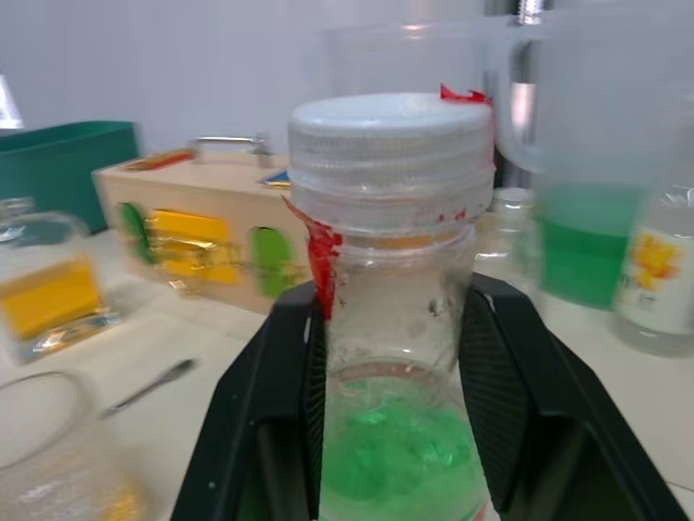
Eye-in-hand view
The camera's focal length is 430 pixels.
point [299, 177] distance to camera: 0.071 meters.
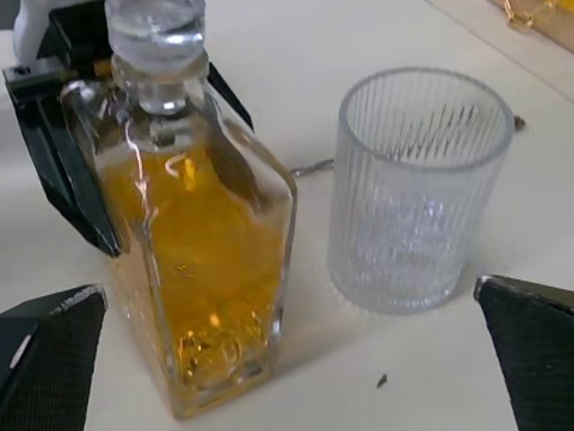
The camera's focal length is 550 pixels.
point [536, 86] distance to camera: 0.398 meters.
